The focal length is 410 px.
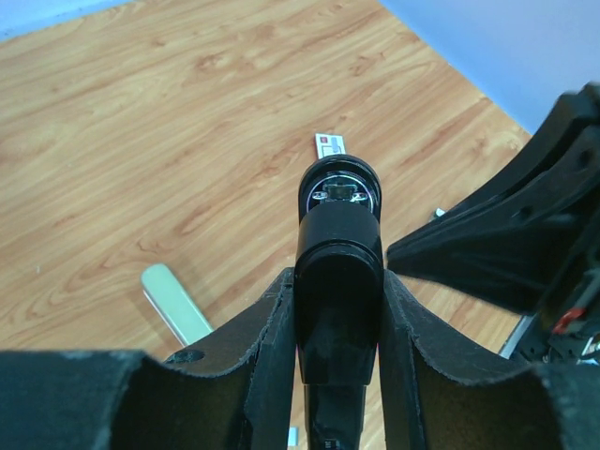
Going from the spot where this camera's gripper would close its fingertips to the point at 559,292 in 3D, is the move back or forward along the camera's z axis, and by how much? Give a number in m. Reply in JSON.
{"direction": "forward", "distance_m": 0.029}

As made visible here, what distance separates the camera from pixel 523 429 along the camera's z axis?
0.038 metres

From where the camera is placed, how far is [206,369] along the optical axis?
0.065 metres

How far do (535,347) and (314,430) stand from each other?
17.72 inches

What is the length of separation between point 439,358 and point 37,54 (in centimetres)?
64.3

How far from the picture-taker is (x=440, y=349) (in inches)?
3.00

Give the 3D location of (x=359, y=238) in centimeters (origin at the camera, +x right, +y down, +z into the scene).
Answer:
(1.8, 0.4, 12.1)

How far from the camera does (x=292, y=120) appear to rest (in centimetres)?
57.6

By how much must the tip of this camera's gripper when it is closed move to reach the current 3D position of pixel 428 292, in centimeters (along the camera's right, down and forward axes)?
(14.6, 6.6, 34.3)

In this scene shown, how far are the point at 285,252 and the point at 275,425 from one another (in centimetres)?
39.1

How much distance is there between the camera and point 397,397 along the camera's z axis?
0.095m

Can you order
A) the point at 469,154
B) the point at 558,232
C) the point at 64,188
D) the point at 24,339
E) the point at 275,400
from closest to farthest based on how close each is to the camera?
the point at 275,400 → the point at 558,232 → the point at 24,339 → the point at 64,188 → the point at 469,154

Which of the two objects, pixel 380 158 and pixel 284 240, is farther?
pixel 380 158

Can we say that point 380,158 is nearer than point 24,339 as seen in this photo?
No

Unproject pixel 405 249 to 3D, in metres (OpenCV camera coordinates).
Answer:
(0.056, 0.013, 0.210)

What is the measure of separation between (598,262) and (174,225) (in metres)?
0.415

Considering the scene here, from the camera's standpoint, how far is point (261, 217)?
1.637 feet

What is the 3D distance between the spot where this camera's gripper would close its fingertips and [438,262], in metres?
0.078

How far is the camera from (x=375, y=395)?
426 millimetres

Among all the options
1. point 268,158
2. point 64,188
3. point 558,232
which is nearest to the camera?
point 558,232

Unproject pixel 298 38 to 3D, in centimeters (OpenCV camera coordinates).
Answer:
(-0.1, -29.9, 65.4)

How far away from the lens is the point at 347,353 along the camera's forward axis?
12.6 centimetres

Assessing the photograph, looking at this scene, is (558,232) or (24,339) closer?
(558,232)

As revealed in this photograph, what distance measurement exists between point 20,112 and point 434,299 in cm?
54.0

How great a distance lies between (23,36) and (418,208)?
56.1cm

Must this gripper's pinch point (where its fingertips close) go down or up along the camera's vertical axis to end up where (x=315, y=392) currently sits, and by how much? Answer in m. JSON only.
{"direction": "down", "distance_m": 0.036}

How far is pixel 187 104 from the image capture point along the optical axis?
555mm
